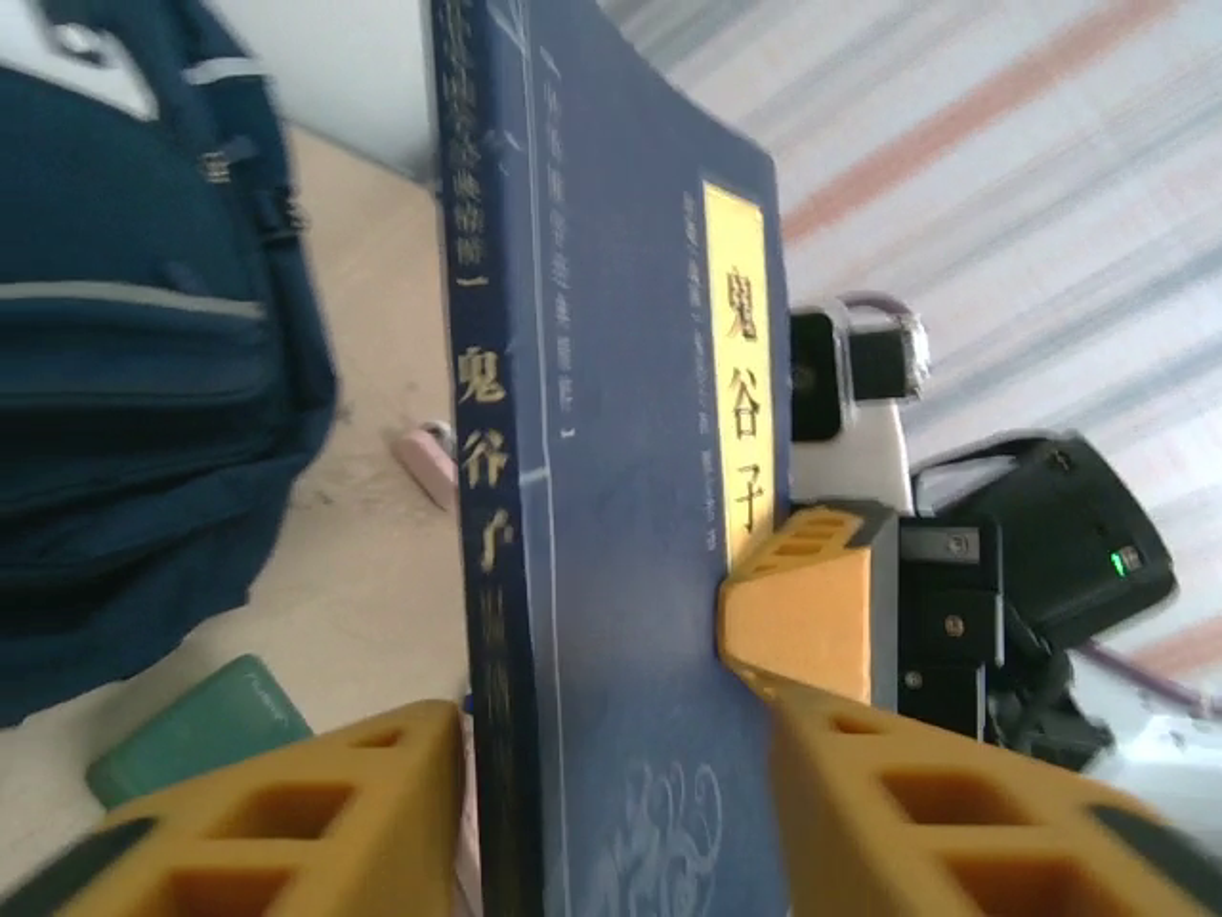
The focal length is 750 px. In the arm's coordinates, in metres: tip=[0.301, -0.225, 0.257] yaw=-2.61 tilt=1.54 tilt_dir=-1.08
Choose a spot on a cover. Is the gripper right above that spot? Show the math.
Cover: pixel (613, 228)
Going straight down, the gripper lands at: (588, 752)
Gap right in the picture ≈ -0.043 m (measured parallel to the ground, though from here the point appears right of the landing spot)
Gap up in the picture ≈ 0.045 m
Picture right, in the arm's axes = (cos(yaw), sin(yaw)) = (cos(-2.61), sin(-2.61)) = (-0.862, -0.507)
Picture up, in the arm's axes = (-sin(yaw), cos(yaw)) = (0.507, -0.862)
Move = gap right · picture right + gap up · picture up = -0.043 · (-0.862, -0.507) + 0.045 · (0.507, -0.862) = (0.060, -0.017) m
New position = tip + move = (0.301, -0.225) + (0.060, -0.017) = (0.361, -0.242) m
Distance to move = √(0.060² + (-0.017)²) = 0.062 m
Lined up (within 0.02 m)? 0.062 ≥ 0.02, so no
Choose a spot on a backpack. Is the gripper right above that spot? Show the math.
Backpack: pixel (167, 377)
Going straight down, the gripper lands at: (588, 752)
Gap right in the picture ≈ -0.077 m
Gap up in the picture ≈ 0.196 m
Picture right, in the arm's axes = (cos(yaw), sin(yaw)) = (cos(-2.61), sin(-2.61)) = (-0.862, -0.507)
Picture up, in the arm's axes = (-sin(yaw), cos(yaw)) = (0.507, -0.862)
Move = gap right · picture right + gap up · picture up = -0.077 · (-0.862, -0.507) + 0.196 · (0.507, -0.862) = (0.166, -0.130) m
New position = tip + move = (0.301, -0.225) + (0.166, -0.130) = (0.467, -0.355) m
Distance to move = √(0.166² + (-0.130)²) = 0.211 m
Lined up (within 0.02 m)? 0.211 ≥ 0.02, so no
